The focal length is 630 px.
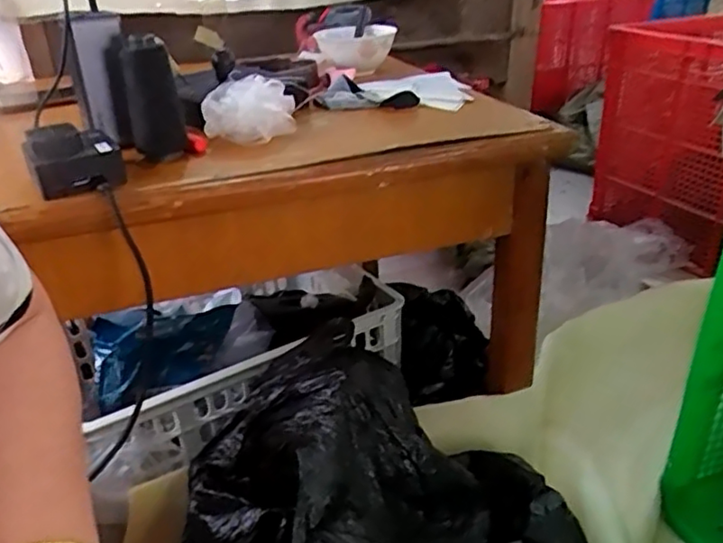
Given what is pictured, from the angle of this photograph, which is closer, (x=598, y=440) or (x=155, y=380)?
(x=155, y=380)

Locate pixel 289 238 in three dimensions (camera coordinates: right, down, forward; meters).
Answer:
(-0.069, -0.032, 0.608)

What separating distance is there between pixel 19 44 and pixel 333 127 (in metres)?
0.605

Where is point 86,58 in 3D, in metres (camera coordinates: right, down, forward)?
(-0.273, -0.212, 0.629)

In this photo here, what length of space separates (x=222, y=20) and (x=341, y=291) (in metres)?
0.541

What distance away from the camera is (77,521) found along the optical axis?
0.967ft

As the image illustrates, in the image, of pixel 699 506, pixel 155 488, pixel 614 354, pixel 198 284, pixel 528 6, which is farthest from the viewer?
pixel 528 6

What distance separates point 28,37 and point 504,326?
0.874 metres

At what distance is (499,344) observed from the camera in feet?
2.650

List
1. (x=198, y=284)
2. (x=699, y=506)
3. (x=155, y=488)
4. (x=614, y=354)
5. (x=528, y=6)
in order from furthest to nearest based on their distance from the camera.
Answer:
(x=528, y=6), (x=614, y=354), (x=699, y=506), (x=155, y=488), (x=198, y=284)

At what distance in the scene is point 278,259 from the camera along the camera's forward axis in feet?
1.999

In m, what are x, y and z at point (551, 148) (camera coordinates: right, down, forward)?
(0.208, -0.135, 0.694)

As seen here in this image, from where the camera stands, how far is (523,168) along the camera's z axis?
685 mm

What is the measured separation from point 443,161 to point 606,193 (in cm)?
136.4

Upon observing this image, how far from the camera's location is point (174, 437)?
824 mm

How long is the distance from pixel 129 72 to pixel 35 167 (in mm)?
129

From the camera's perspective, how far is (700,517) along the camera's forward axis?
34.34 inches

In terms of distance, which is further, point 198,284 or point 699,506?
point 699,506

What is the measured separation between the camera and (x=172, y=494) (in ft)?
2.510

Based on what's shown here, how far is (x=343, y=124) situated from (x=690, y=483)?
2.238 feet

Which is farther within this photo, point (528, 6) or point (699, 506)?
point (528, 6)

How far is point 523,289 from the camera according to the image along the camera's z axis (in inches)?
31.24

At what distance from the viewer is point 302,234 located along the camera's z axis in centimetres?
61.0
